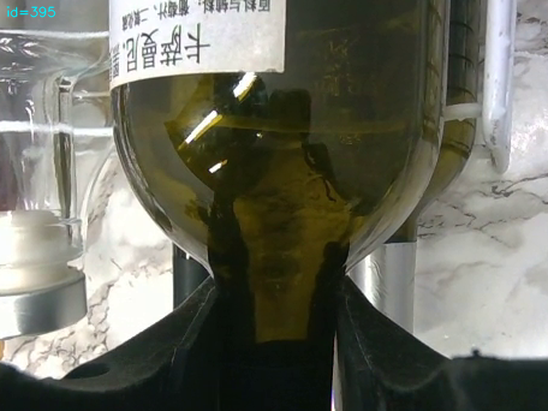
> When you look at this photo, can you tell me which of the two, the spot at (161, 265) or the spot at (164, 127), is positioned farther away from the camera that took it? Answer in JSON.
{"estimate": "spot at (161, 265)"}
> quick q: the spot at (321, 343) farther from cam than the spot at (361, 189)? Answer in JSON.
{"estimate": true}
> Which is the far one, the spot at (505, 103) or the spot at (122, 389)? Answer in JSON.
{"estimate": "spot at (505, 103)"}
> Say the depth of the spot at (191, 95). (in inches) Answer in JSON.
{"estimate_in": 3.2}
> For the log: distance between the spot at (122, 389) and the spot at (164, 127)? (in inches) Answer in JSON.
{"estimate_in": 1.7}
